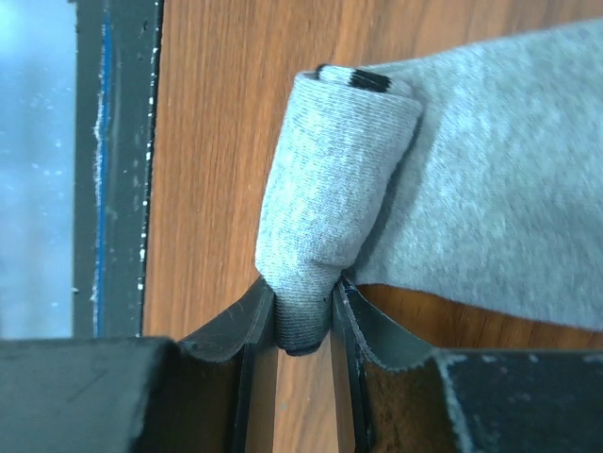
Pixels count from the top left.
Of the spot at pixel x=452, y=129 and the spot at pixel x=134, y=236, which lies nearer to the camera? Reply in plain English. The closer one is the spot at pixel x=452, y=129.
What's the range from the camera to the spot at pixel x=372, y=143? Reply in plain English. I'd estimate 4.2 inches.
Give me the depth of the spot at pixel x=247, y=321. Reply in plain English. I'd say 3.6 inches.
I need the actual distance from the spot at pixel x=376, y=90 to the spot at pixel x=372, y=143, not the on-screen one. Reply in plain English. It's about 0.6 inches.
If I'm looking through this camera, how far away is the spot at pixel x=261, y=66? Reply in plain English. Approximately 6.8 inches.
